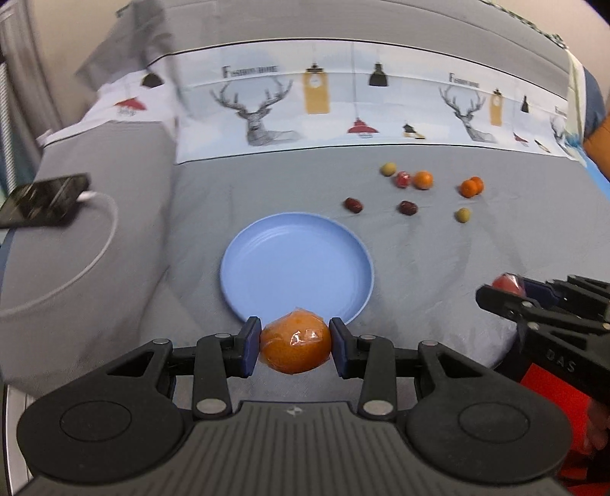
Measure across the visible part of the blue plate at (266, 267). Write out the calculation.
True span ≈ 20.2 cm
Edges: (219, 272), (372, 264)
Span in pixels = √((372 - 219)² + (272 - 264)²) = 153 px
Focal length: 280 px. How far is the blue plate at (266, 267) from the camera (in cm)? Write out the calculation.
Distance from the camera = focal length · true span / span in pixels = 280 · 20.2 / 153 = 37.0 cm
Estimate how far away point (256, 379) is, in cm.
29.9
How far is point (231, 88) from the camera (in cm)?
56.3
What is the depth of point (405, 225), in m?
0.448
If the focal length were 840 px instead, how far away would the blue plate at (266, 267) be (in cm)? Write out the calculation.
Distance from the camera = focal length · true span / span in pixels = 840 · 20.2 / 153 = 110.9 cm
